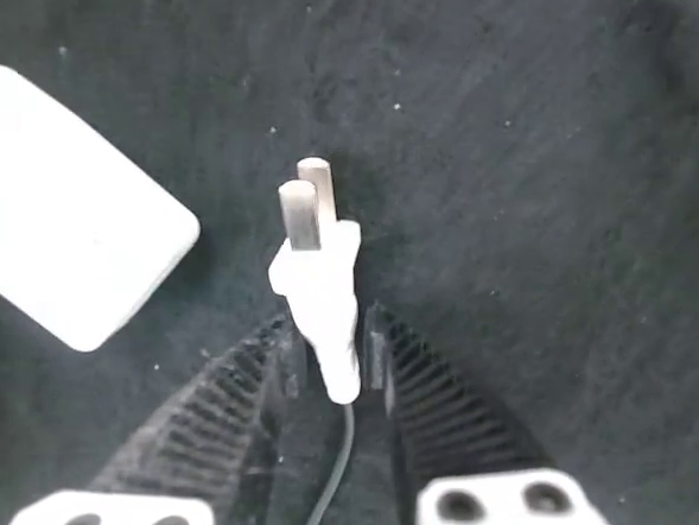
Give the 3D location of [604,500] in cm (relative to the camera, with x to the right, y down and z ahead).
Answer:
(6.6, 6.1, 13.9)

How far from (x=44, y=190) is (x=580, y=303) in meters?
0.110

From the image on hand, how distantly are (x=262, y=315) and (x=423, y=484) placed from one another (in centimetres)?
5.5

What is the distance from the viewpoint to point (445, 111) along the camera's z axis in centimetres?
10.8

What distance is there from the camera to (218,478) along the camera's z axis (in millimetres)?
82

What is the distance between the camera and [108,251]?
9.4cm

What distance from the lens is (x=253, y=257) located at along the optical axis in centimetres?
11.7

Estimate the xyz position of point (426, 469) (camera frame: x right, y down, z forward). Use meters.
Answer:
(0.012, 0.032, 0.083)

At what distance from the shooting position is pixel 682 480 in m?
0.138

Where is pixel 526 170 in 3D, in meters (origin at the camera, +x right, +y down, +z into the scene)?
(0.037, -0.019, 0.112)

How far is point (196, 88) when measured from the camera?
10.6cm

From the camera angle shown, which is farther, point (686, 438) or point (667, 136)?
point (686, 438)

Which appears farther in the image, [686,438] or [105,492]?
[686,438]

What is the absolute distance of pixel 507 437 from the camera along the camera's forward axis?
89 millimetres

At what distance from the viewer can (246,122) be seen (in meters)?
0.108

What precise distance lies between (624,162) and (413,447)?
73mm

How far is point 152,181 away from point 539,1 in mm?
81

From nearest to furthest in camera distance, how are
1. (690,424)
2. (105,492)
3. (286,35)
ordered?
(105,492)
(286,35)
(690,424)

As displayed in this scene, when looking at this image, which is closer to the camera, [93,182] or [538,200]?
[93,182]

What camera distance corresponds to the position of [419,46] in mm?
104

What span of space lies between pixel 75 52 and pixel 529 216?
0.097 m

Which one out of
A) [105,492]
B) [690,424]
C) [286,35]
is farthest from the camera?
[690,424]
